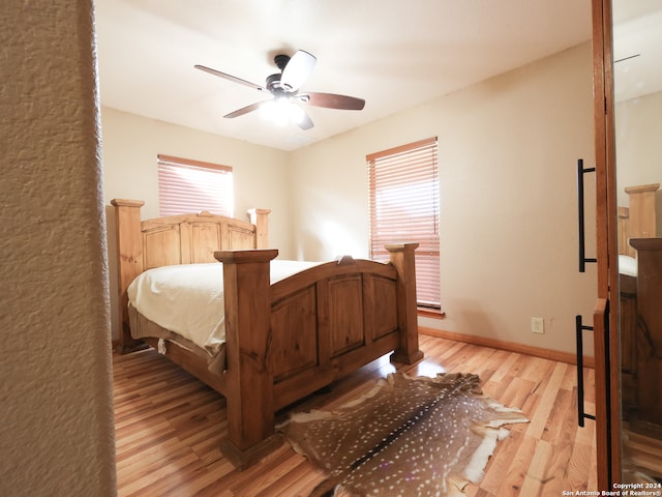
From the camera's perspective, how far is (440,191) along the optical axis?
2.97m

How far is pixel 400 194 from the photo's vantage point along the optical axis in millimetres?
3281

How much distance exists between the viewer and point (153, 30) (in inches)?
77.0

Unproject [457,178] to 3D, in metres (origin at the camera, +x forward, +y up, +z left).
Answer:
(2.85, 0.66, -1.21)

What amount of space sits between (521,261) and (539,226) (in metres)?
0.32

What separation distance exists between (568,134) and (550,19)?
793mm

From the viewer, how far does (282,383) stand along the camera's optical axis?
1.60 m

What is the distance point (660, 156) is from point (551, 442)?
1.32 meters

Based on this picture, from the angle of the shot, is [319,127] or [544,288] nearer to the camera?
[544,288]

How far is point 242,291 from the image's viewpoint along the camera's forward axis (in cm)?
138

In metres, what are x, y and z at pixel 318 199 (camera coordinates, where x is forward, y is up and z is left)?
(4.11, 0.67, 0.18)

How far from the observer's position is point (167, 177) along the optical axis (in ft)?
10.9

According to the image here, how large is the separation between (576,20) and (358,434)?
113 inches

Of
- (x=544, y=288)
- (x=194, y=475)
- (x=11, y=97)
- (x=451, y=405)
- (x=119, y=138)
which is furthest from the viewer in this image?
(x=119, y=138)

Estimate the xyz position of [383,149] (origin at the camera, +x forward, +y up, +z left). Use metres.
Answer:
(3.38, 1.11, -0.59)

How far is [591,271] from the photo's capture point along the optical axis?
223 cm

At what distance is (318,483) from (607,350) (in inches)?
45.4

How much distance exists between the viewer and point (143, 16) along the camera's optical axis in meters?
1.83

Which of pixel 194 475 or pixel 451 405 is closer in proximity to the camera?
pixel 194 475

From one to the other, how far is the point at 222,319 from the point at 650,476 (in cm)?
170

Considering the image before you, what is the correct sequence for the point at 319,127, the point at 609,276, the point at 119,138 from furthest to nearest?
the point at 319,127
the point at 119,138
the point at 609,276

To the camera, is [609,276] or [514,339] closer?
[609,276]

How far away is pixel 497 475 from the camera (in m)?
1.26
